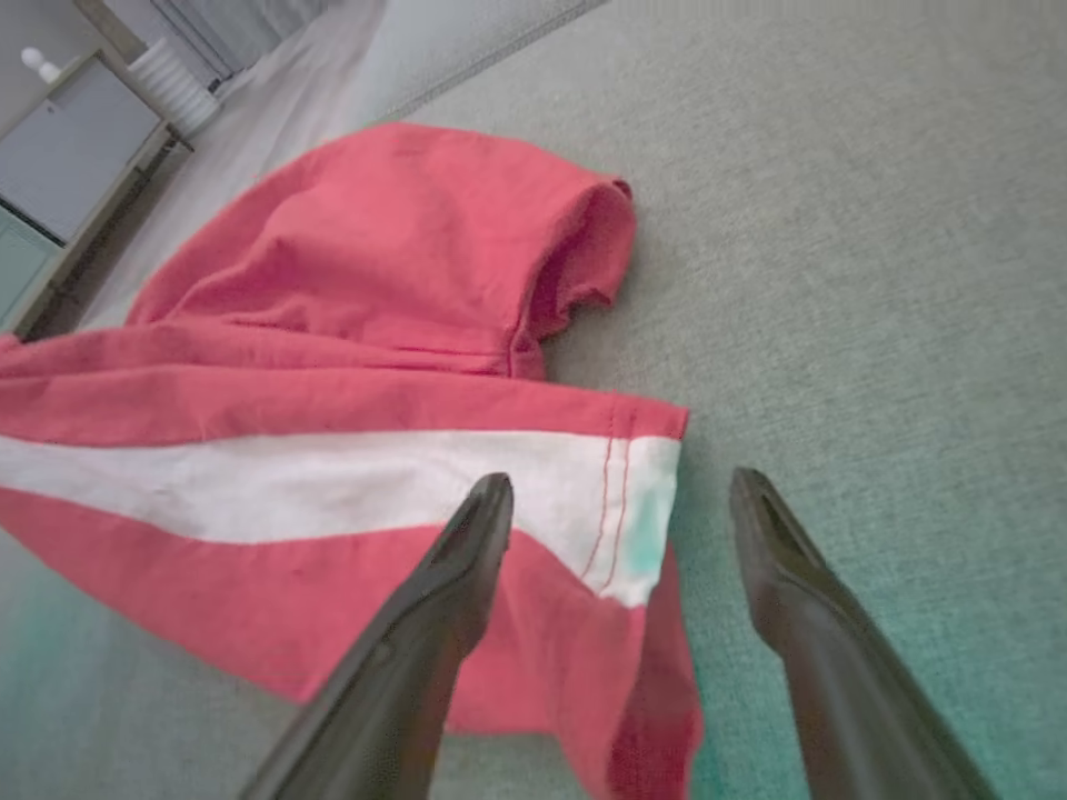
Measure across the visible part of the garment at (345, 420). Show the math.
Real size ≈ 20.6 cm
Opposite edges: (261, 684), (439, 130)
Size in pixels = √((439 − 261)² + (684 − 130)²) = 582 px
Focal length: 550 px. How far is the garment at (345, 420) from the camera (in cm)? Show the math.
Distance = focal length × real size ÷ size in pixels = 550 × 20.6 ÷ 582 = 19.5 cm
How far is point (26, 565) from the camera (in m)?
0.269
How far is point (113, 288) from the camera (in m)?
1.881
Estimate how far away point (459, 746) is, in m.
0.145
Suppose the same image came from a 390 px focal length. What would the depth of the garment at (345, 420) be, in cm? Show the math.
Distance = focal length × real size ÷ size in pixels = 390 × 20.6 ÷ 582 = 13.8 cm
